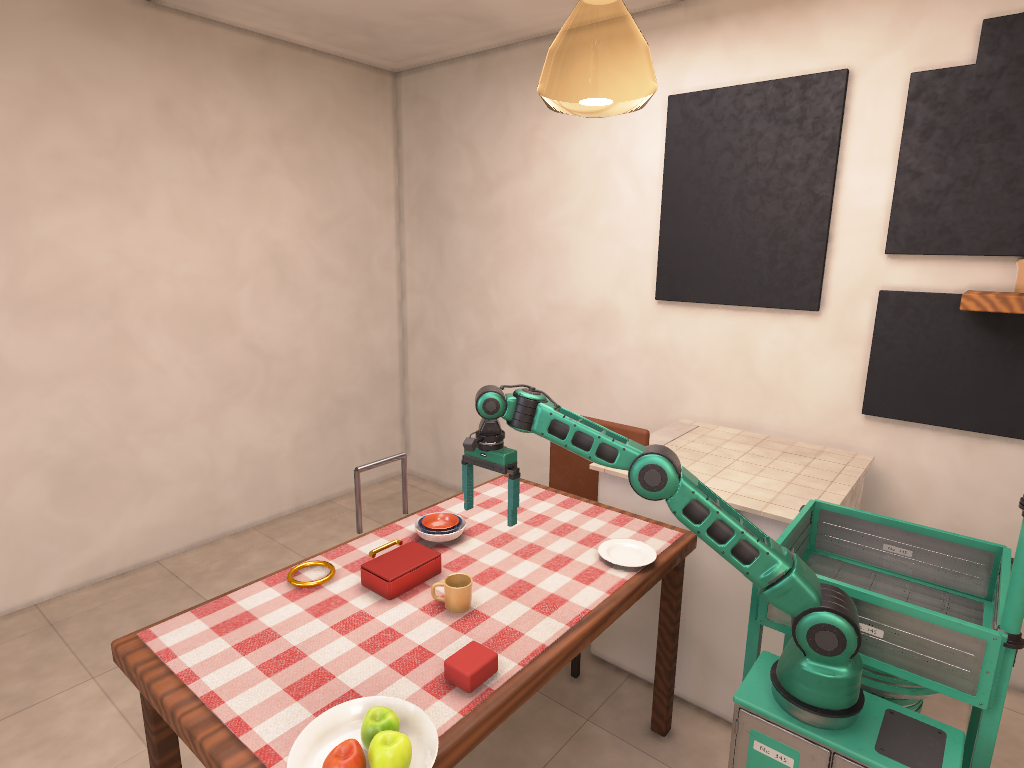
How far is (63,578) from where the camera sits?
3.029m

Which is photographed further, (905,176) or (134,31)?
(134,31)

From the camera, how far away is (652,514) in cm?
232.7

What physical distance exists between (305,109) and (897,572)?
3.714m

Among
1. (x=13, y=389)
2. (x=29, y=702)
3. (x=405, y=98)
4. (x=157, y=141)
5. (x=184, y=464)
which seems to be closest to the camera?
(x=29, y=702)

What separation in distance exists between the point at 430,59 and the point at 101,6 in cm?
172.8

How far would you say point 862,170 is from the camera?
2.506m

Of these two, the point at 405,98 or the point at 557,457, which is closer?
the point at 557,457

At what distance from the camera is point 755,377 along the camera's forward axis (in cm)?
291.7

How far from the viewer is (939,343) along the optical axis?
241.3 cm

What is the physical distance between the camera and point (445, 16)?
3.086 m

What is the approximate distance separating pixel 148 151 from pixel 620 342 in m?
2.598

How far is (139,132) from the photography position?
9.827 feet

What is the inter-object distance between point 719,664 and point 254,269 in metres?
3.115

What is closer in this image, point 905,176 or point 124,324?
point 905,176

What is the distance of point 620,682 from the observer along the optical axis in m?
2.476

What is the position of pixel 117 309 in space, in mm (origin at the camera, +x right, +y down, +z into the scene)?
(-1963, -371, 3036)

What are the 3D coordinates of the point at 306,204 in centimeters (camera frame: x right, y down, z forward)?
(-126.1, -110.1, 374.3)

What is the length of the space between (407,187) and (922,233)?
10.016ft

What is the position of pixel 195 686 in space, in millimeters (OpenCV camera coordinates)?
(-686, 655, 1322)

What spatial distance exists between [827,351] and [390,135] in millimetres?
3069

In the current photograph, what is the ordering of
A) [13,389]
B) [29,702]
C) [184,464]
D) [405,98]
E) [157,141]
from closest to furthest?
[29,702] → [13,389] → [157,141] → [184,464] → [405,98]

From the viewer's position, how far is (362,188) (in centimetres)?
403.8
